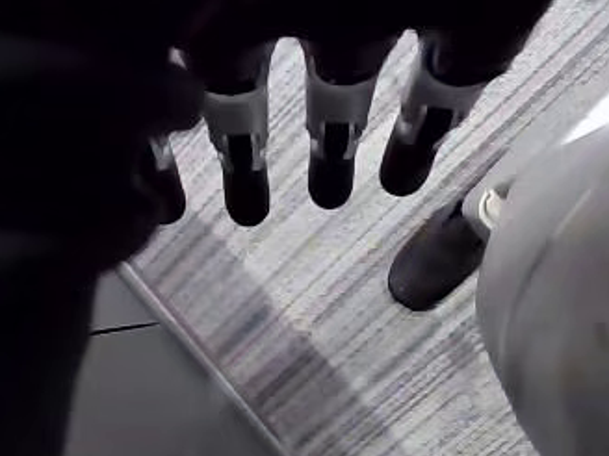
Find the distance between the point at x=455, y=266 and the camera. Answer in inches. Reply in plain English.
Close to 22.8 inches.
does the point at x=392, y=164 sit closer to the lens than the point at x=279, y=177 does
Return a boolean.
true
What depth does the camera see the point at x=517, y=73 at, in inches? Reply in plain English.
Its depth is about 25.4 inches.
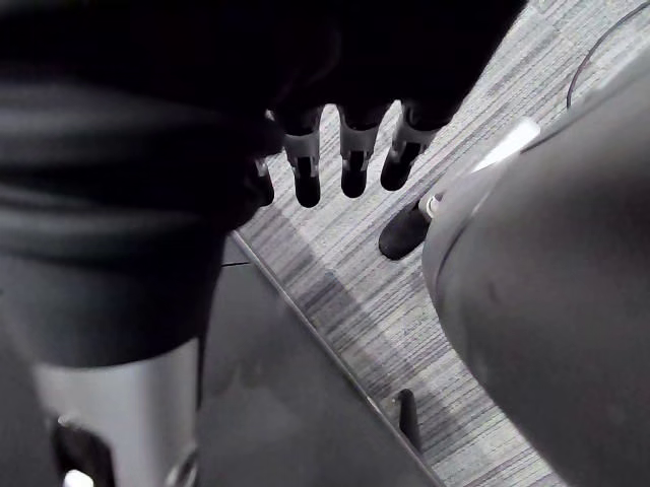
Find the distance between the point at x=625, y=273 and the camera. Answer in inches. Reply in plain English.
Close to 2.6 inches.
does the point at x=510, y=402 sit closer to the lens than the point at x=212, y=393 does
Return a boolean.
true
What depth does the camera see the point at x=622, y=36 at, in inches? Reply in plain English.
Its depth is about 19.8 inches.
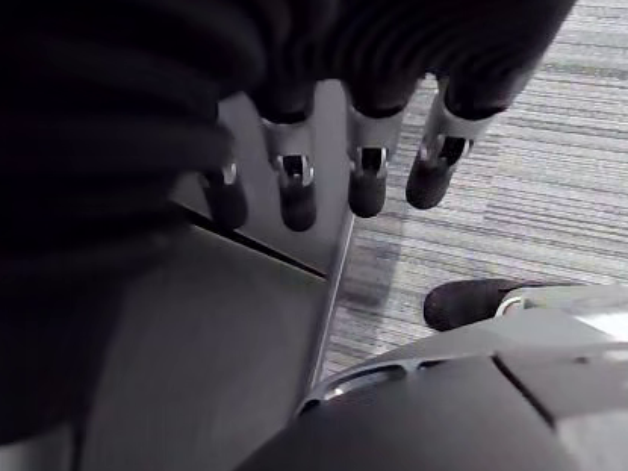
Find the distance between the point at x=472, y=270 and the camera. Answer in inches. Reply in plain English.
Close to 24.1 inches.
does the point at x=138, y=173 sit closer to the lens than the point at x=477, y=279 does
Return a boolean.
true
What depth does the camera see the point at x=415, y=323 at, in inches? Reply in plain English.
Its depth is about 24.4 inches.
